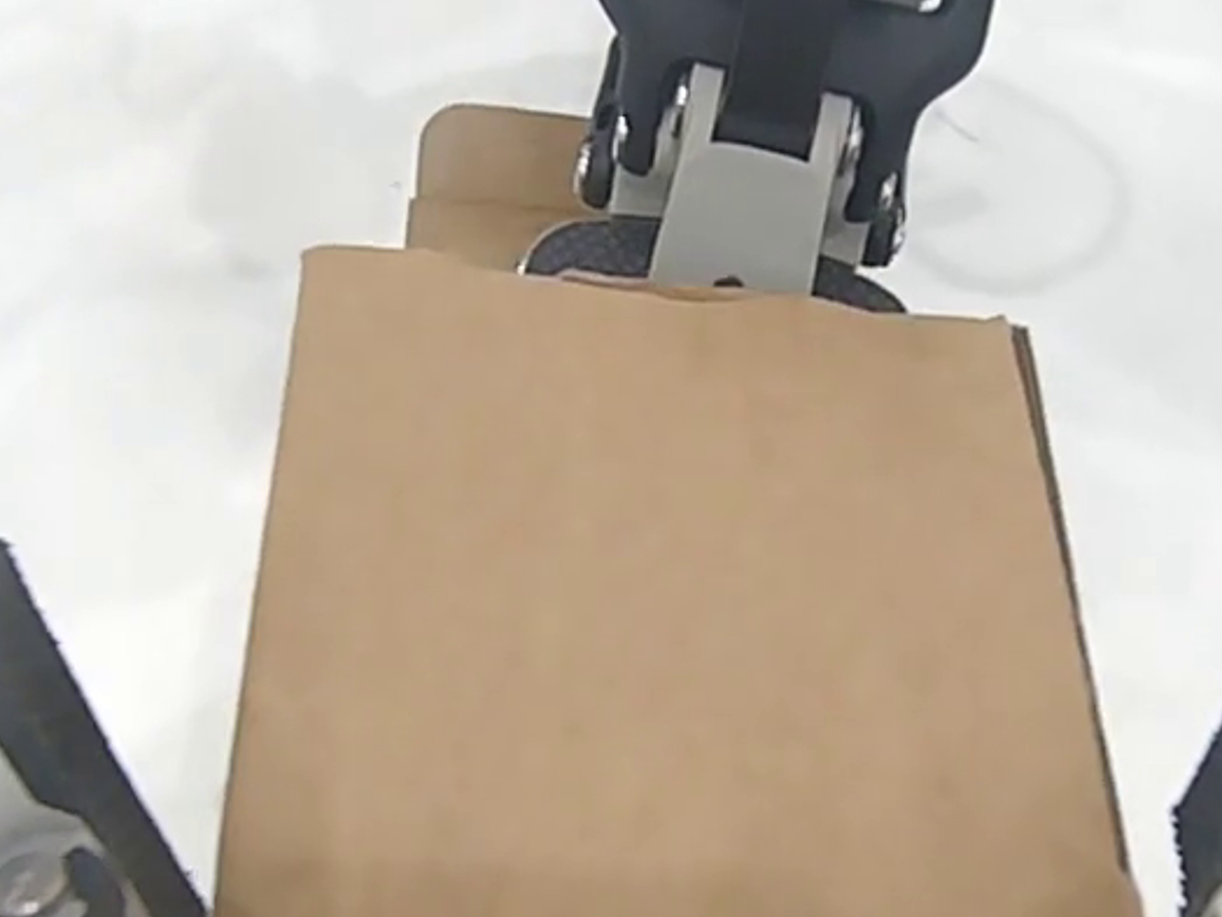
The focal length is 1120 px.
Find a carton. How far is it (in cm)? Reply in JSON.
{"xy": [654, 869], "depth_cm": 9.5}
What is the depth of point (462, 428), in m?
0.111
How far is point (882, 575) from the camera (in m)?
0.109
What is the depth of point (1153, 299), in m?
0.254
